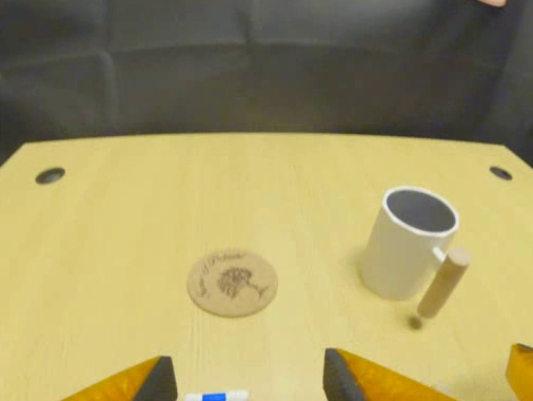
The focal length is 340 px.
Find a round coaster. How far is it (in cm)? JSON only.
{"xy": [233, 279], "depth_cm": 38.7}
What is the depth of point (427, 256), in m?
0.311
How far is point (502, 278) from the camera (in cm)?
37.1
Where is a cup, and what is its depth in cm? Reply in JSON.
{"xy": [407, 254], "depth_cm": 31.9}
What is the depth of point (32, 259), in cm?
39.2
